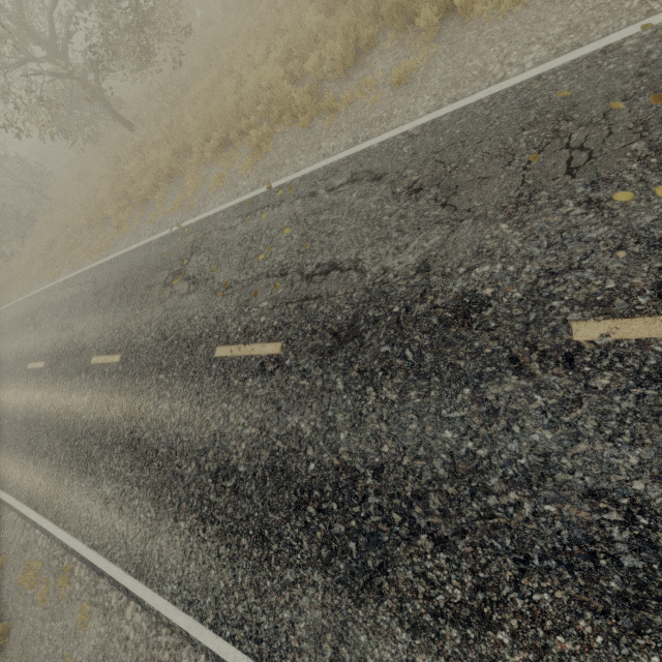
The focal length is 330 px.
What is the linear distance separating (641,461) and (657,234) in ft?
6.27

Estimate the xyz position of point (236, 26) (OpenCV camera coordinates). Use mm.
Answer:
(-3315, -10670, 11594)

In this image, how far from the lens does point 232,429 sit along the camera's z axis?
4.85 metres

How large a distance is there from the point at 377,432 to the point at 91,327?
9286mm

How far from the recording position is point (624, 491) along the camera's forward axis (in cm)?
242

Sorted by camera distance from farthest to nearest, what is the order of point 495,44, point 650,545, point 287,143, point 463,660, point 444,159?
point 287,143, point 495,44, point 444,159, point 463,660, point 650,545

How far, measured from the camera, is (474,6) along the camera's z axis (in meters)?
5.52

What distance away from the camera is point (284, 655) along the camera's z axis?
343 cm

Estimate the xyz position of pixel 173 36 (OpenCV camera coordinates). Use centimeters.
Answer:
(-530, -989, 1112)

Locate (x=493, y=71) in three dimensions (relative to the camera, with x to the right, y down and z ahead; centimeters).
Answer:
(237, -377, 482)

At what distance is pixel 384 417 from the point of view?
11.9 feet

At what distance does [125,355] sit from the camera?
7523mm

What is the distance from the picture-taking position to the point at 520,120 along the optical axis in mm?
4062

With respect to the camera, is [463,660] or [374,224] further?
[374,224]

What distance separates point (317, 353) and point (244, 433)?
1.57 m

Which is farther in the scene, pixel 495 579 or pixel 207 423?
pixel 207 423

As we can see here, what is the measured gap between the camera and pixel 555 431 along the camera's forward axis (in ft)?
9.04

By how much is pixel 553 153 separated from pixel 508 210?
2.57ft

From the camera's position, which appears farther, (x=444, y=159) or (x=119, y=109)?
(x=119, y=109)

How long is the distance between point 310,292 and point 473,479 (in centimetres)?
317

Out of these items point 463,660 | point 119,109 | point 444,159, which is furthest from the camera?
point 119,109

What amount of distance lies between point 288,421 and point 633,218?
13.7 ft

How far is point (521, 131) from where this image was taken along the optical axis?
3990 mm
